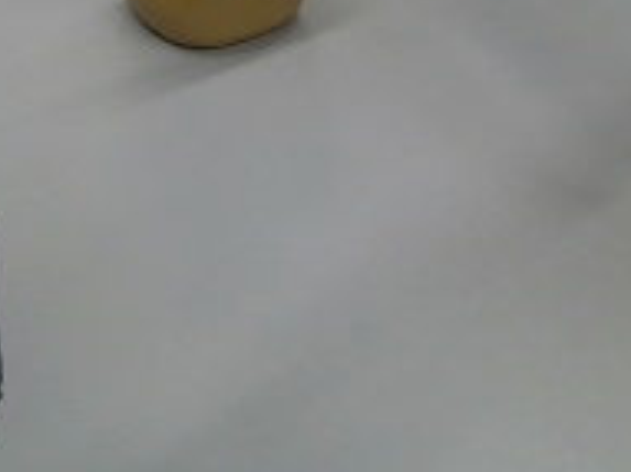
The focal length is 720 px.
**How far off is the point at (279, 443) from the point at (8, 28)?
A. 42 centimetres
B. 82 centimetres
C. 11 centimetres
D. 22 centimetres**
D.

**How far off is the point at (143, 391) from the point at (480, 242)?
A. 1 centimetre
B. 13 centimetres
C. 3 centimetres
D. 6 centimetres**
B.

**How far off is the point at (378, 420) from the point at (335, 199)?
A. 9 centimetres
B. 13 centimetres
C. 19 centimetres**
A.

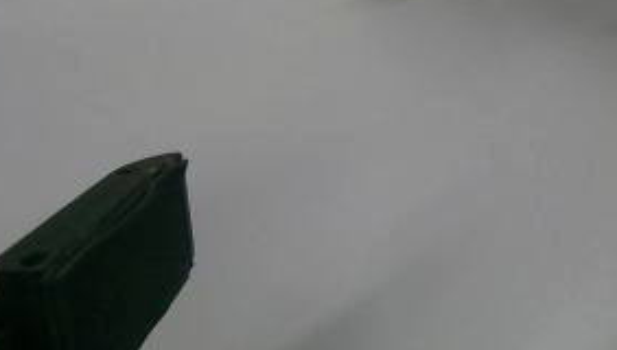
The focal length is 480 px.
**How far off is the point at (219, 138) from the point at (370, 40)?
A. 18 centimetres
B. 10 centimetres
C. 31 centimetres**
B.

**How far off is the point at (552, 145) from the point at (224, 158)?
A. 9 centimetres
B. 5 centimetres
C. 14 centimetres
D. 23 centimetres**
C.

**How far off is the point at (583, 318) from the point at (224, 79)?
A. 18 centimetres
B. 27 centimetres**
A.

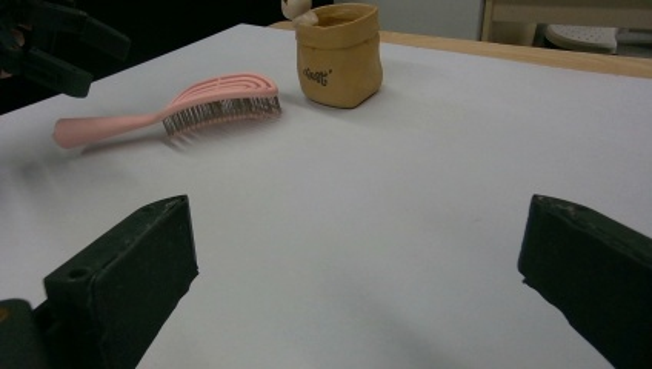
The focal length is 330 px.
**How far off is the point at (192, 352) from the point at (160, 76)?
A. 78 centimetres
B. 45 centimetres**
B.

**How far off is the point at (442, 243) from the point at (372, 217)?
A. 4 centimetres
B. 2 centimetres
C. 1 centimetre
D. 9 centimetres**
A.

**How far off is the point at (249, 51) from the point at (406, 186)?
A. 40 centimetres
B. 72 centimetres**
A.

